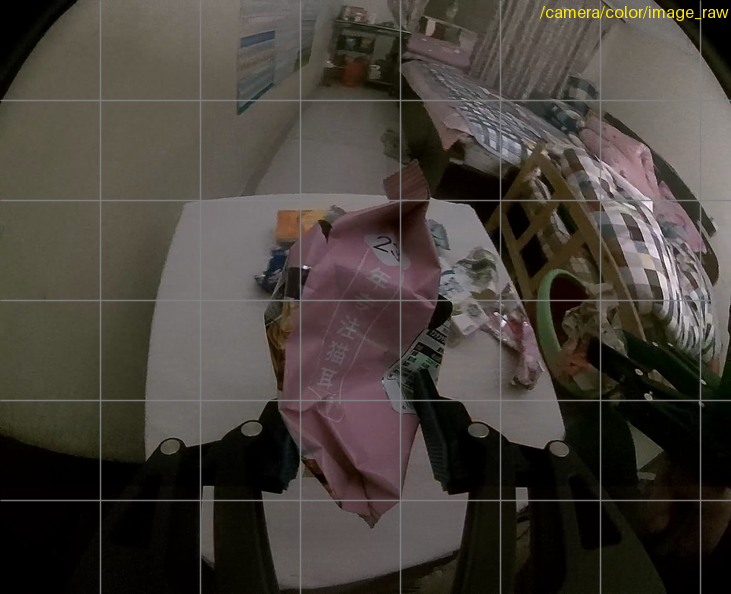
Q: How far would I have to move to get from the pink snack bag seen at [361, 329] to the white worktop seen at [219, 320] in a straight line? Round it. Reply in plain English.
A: Somewhere around 0.27 m.
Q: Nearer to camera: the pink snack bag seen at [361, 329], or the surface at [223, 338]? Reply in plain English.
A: Should be the pink snack bag seen at [361, 329].
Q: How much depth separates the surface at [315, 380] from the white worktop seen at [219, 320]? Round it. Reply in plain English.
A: My estimate is 0.22 m.
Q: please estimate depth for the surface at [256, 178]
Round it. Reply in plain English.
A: The camera is 1.04 m from the surface at [256, 178].
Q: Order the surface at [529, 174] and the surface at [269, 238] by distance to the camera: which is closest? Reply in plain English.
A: The surface at [269, 238].
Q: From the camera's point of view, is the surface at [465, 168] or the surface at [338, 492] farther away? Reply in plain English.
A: That's the surface at [465, 168].
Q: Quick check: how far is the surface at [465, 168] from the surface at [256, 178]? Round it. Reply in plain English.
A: Approximately 0.84 m.
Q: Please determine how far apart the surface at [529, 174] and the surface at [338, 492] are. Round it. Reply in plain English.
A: Just about 1.05 m.
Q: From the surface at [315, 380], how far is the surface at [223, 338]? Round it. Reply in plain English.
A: Best guess: 0.25 m.
